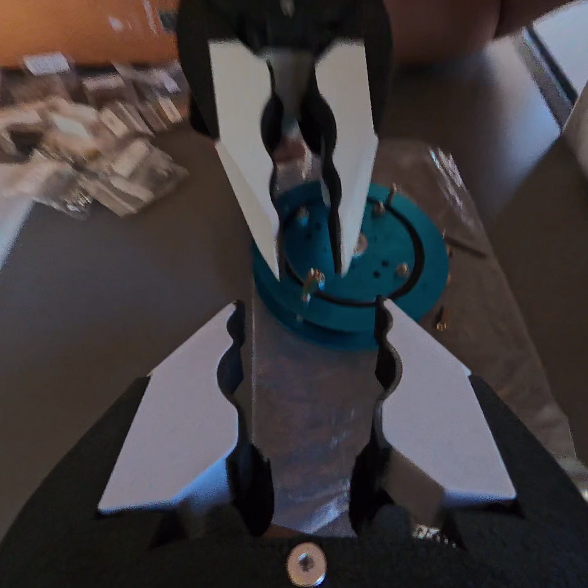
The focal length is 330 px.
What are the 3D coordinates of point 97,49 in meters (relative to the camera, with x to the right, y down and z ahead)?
(-0.172, -0.211, 0.337)

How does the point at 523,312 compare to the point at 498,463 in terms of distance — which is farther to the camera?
the point at 523,312

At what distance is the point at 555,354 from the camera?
19.6cm

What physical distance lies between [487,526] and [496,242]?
0.24 m

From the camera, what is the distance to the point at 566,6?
323mm

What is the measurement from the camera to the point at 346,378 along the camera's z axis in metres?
0.18

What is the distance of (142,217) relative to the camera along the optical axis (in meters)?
0.24

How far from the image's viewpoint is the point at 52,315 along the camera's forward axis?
0.655ft

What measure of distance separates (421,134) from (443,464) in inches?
12.67

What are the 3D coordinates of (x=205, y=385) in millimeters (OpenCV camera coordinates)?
(-23, 25, 87)

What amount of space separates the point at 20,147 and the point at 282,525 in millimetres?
317

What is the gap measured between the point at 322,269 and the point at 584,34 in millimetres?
646

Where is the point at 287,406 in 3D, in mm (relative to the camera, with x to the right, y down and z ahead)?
(-3, 62, 173)

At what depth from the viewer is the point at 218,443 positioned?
2.75 inches

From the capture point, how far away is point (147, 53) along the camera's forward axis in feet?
1.13

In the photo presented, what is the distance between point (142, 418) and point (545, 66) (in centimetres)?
67.5

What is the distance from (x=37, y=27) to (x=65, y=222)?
19.4 centimetres

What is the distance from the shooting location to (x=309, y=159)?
11.02 inches

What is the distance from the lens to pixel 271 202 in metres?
0.15
